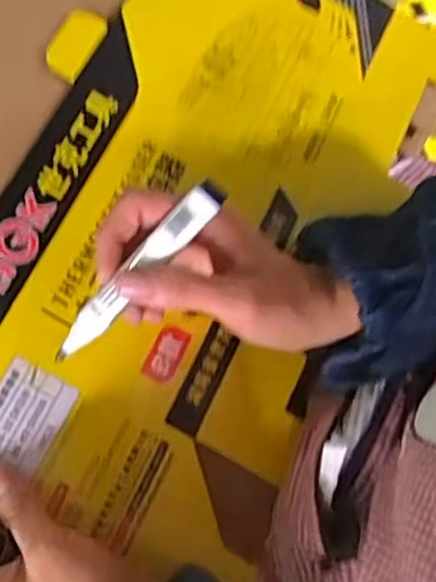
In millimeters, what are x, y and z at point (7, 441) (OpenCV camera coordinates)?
(-117, 83, 378)

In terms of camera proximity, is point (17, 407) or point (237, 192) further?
point (237, 192)

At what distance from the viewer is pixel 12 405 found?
1.254 feet

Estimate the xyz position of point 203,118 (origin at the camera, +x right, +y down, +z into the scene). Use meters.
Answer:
(-0.011, -0.116, 0.470)

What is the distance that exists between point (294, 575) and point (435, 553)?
0.16 metres

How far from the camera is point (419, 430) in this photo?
325 millimetres

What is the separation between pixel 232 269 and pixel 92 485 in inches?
5.75

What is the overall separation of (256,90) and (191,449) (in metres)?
0.25

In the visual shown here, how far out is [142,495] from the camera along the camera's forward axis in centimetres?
39.9

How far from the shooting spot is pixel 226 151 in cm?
47.0

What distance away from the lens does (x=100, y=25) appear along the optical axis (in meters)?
0.45

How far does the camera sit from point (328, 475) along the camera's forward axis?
38.4 cm

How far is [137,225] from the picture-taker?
359mm

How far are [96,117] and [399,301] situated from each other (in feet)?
0.70

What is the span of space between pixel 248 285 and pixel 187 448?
0.393 feet

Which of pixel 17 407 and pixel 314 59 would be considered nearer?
pixel 17 407

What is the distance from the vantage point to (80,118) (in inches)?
16.93

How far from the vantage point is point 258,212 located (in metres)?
0.47

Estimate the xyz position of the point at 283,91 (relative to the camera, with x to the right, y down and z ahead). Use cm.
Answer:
(4.4, -14.0, 49.5)

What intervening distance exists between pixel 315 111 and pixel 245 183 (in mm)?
83

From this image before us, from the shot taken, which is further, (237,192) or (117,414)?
(237,192)
